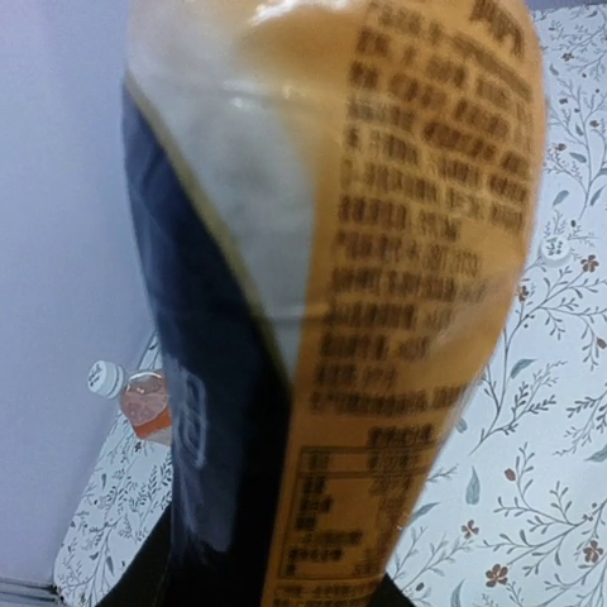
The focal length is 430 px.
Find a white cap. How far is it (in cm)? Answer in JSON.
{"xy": [108, 376], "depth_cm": 34.6}
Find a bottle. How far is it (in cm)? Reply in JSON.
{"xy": [141, 392], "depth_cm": 36.2}
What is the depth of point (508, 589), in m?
0.23
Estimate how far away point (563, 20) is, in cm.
43.5
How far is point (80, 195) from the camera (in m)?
0.60
